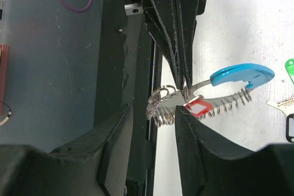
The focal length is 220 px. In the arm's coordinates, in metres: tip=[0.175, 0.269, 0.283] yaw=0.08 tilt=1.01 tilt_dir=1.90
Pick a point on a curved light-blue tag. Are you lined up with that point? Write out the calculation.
Curved light-blue tag: pixel (242, 75)
Where the gripper would land if lowered vertically: (210, 105)
Offset right in the image ≈ 0.056 m
Offset up in the image ≈ 0.029 m
Image right, in the arm's axes = (cos(yaw), sin(yaw)) = (cos(0.08), sin(0.08)) = (0.997, 0.080)
Image up, in the arm's axes = (-sin(yaw), cos(yaw)) = (-0.080, 0.997)
Move = offset right × image right + offset up × image up = 0.056 × (0.997, 0.080) + 0.029 × (-0.080, 0.997) = (0.054, 0.033) m
Goal = tip + move = (0.175, 0.269) + (0.054, 0.033) = (0.229, 0.302) m
Distance to move = √(0.054² + 0.033²) = 0.063 m
Lined up (within 0.02 m)? 0.063 ≥ 0.02, so no
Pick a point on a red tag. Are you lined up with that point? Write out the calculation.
Red tag: pixel (198, 107)
Where the gripper would land if lowered vertically: (210, 105)
Offset right in the image ≈ 0.017 m, ignoring height (the point only appears left of the landing spot because of the viewpoint)
Offset up in the image ≈ 0.001 m
Image right, in the arm's axes = (cos(yaw), sin(yaw)) = (cos(0.08), sin(0.08)) = (0.997, 0.080)
Image up, in the arm's axes = (-sin(yaw), cos(yaw)) = (-0.080, 0.997)
Move = offset right × image right + offset up × image up = 0.017 × (0.997, 0.080) + 0.001 × (-0.080, 0.997) = (0.017, 0.002) m
Goal = tip + move = (0.175, 0.269) + (0.017, 0.002) = (0.192, 0.271) m
Distance to move = √(0.017² + 0.002²) = 0.017 m
Lined up (within 0.02 m)? 0.017 < 0.02, so yes
